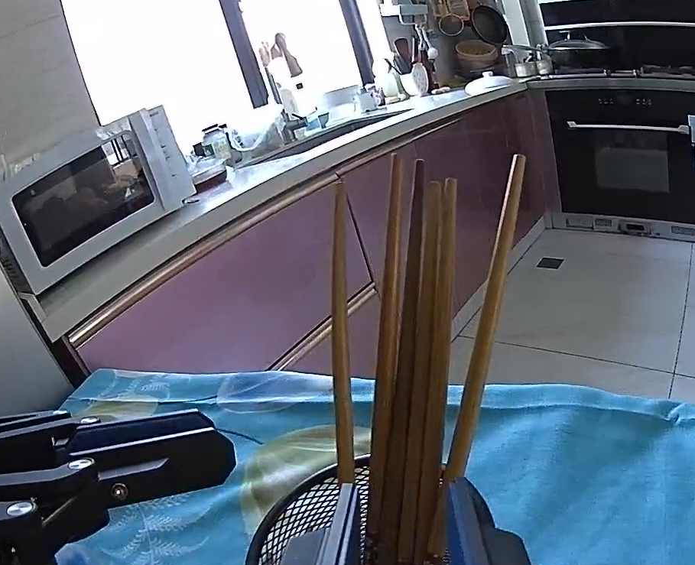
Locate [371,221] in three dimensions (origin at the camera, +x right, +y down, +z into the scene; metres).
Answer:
(0.062, -0.163, 1.243)

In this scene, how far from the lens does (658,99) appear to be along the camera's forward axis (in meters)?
1.60

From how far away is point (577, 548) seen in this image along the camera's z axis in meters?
0.19

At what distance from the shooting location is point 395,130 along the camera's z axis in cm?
130.0

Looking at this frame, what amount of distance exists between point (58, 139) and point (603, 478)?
4.629 feet

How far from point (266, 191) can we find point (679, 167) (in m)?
1.79

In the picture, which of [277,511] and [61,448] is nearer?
[61,448]

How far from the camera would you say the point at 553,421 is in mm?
264

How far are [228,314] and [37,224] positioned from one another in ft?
1.48

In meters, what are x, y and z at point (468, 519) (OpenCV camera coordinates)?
(0.024, 0.048, 0.085)

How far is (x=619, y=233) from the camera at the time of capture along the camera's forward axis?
2033 mm

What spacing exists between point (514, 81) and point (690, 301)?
1.22 m

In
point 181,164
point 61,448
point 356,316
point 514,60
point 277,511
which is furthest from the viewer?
point 514,60

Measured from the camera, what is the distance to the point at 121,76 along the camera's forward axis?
1323 mm

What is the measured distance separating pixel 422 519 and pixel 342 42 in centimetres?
238.8

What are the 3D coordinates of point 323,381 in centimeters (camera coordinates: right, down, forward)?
(-2.0, 8.0, 37.9)

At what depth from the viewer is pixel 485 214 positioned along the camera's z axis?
177.9 cm

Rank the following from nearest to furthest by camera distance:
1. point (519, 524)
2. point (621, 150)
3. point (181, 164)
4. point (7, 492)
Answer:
1. point (7, 492)
2. point (519, 524)
3. point (181, 164)
4. point (621, 150)

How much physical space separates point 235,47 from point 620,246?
187.2 cm

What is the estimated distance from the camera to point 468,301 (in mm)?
1698

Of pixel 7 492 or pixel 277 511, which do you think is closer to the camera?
pixel 7 492

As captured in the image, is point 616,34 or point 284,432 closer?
point 284,432

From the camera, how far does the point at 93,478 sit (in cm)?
10.9
